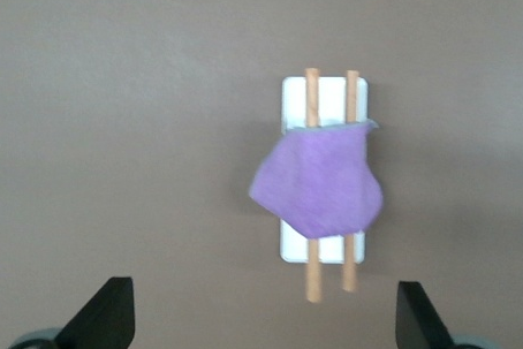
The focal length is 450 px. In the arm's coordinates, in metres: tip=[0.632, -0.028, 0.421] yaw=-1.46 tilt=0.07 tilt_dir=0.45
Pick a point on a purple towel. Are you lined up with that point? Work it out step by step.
Purple towel: at (316, 181)
Where the gripper would land: (292, 193)
Gap right in the image ≈ 0.025 m
Gap up in the image ≈ 0.012 m
Image right, in the arm's axes = (cos(yaw), sin(yaw)) = (cos(-1.46), sin(-1.46)) = (0.111, -0.994)
Image up, in the arm's axes = (-sin(yaw), cos(yaw)) = (0.994, 0.111)
Move = gap right · image right + gap up · image up = 0.025 · (0.111, -0.994) + 0.012 · (0.994, 0.111) = (0.015, -0.024) m
Goal = tip + move = (0.632, -0.028) + (0.015, -0.024) = (0.647, -0.052) m
Length of the move = √(0.015² + (-0.024)²) = 0.028 m
Lined up (within 0.02 m)? 0.028 ≥ 0.02, so no
